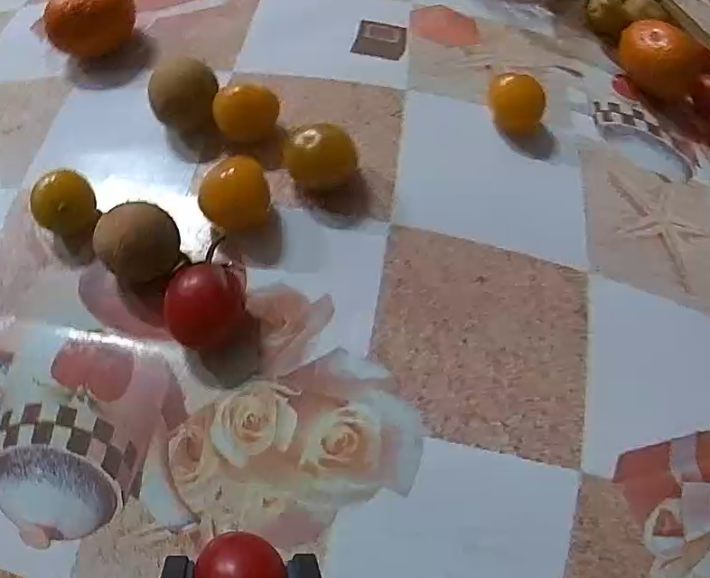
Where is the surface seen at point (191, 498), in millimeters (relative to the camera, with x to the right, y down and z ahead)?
(-42, 53, 131)

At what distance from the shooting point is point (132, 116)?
0.626 feet

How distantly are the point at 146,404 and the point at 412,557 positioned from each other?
0.082 m

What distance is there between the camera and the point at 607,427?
0.483 ft

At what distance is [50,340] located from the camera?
0.487ft

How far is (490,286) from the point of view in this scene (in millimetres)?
164

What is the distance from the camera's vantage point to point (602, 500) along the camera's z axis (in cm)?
13.8

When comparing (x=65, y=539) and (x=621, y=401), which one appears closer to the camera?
(x=65, y=539)

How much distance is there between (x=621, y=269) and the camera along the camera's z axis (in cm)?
17.2

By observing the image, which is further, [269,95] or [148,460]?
[269,95]

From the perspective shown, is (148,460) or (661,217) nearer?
(148,460)

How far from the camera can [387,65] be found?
0.207m

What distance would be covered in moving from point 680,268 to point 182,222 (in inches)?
6.70

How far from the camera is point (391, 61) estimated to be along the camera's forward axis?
209mm

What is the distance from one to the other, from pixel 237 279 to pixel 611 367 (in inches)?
4.42

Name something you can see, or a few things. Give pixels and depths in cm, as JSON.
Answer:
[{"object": "tangerine", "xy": [88, 18], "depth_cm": 18.7}, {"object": "red tomato", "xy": [203, 303], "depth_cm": 13.7}]

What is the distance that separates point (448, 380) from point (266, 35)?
0.512 ft

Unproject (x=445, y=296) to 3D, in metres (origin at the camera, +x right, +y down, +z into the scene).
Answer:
(0.026, 0.001, 0.162)
